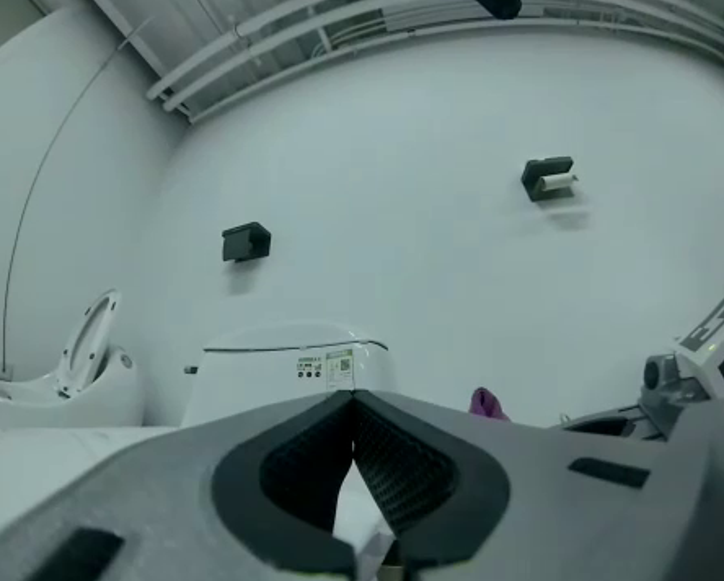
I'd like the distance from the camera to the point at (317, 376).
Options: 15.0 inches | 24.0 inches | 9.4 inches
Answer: 15.0 inches
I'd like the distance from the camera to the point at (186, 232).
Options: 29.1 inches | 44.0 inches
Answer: 44.0 inches
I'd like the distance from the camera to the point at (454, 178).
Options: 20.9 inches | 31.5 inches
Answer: 31.5 inches
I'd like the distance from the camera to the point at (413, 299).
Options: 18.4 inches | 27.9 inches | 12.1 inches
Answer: 27.9 inches
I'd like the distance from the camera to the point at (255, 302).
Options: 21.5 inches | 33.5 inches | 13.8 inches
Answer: 33.5 inches
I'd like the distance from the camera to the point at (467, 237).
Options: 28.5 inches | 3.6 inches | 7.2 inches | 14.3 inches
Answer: 28.5 inches
